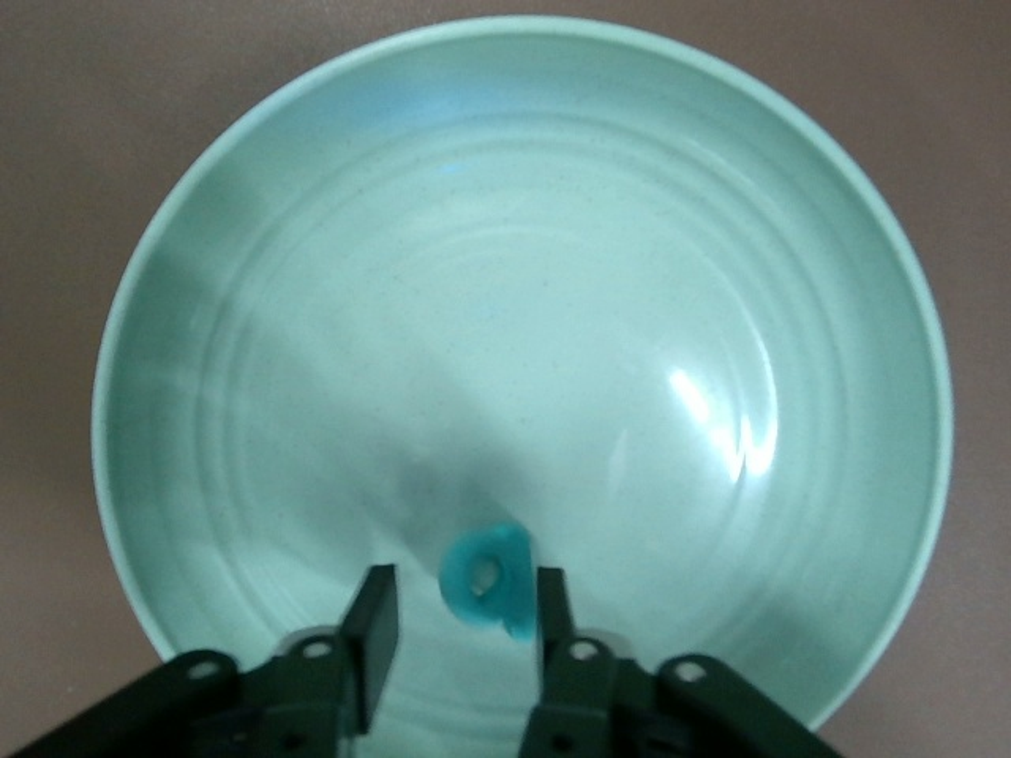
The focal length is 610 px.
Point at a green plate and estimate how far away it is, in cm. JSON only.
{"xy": [792, 286], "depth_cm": 14.4}
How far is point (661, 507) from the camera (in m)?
0.164
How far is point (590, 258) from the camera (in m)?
0.151
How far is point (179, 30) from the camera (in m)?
0.146
